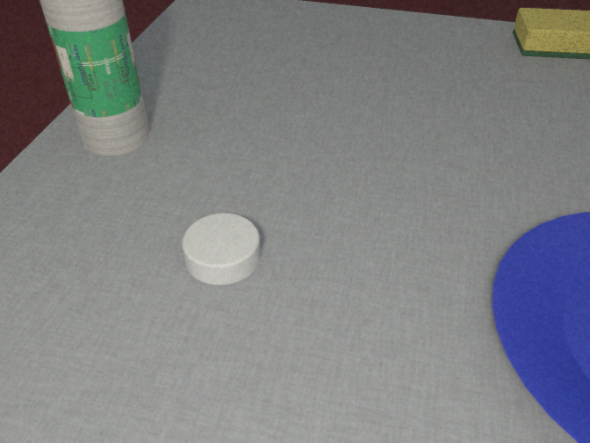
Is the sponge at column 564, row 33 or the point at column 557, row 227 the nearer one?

The point at column 557, row 227

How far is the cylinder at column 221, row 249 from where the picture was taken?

15.8 inches

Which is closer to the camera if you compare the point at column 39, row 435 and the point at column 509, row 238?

The point at column 39, row 435

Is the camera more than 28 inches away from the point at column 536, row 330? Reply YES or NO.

NO

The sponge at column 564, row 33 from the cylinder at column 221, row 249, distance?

18.8 inches

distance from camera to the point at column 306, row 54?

26.0 inches

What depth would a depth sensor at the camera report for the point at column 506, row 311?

14.3 inches

